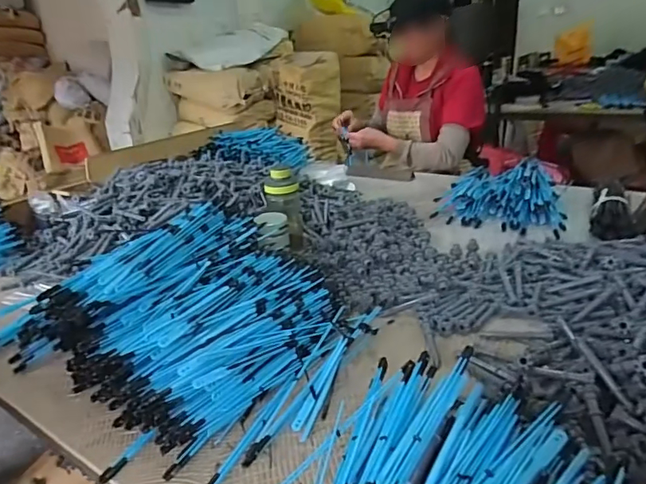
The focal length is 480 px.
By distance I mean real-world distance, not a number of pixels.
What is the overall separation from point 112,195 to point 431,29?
3.602ft

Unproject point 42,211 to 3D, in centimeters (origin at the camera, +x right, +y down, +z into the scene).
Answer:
(-69.6, -7.6, 113.9)

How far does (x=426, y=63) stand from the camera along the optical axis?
63.65 inches

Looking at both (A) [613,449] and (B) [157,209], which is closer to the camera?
(A) [613,449]

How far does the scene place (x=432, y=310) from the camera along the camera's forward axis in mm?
762

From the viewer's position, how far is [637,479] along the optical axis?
47.6cm

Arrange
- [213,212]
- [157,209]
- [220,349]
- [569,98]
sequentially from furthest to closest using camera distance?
1. [569,98]
2. [157,209]
3. [213,212]
4. [220,349]

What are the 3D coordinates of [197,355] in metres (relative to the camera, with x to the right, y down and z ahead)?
(-0.156, 0.140, 0.580)

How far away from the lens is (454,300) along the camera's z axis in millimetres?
789

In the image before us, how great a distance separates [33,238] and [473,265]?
982 millimetres

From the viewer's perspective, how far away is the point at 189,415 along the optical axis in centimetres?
53.6

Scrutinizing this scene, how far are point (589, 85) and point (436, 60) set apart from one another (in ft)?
4.549

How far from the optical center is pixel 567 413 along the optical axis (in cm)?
54.9

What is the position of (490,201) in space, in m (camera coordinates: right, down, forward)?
(0.375, -0.091, 1.111)

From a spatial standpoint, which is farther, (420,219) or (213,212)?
(420,219)

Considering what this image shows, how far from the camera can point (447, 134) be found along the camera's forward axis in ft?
5.174

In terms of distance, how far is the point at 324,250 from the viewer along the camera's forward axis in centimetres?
95.9

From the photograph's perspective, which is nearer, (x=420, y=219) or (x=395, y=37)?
(x=420, y=219)

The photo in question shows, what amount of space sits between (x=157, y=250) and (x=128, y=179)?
0.492 metres

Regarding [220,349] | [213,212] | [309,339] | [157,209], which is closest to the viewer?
[220,349]

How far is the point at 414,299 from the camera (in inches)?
31.10

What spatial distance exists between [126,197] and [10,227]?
27.1 cm

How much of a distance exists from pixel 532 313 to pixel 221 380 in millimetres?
463
